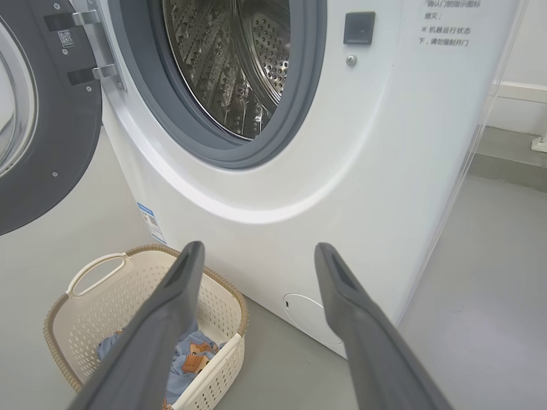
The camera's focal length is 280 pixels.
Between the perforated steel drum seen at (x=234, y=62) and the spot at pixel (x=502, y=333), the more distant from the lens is the perforated steel drum seen at (x=234, y=62).
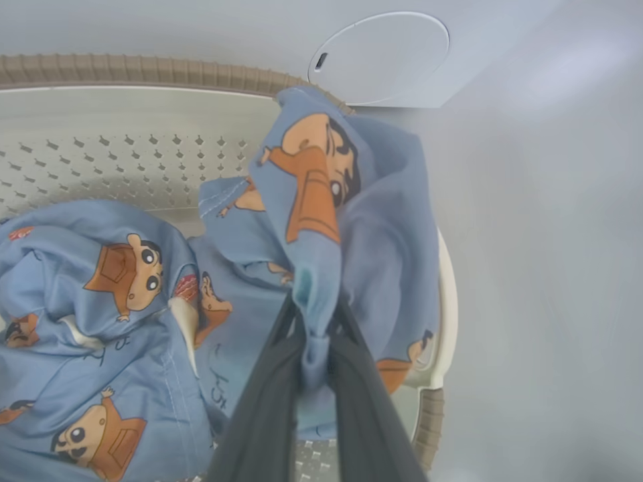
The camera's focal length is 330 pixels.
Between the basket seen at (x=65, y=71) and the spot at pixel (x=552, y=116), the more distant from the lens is the spot at pixel (x=552, y=116).
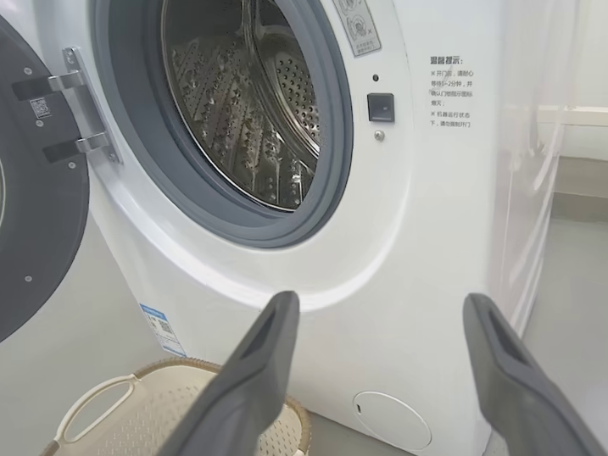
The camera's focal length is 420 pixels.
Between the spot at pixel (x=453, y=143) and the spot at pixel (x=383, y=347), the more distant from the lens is the spot at pixel (x=383, y=347).
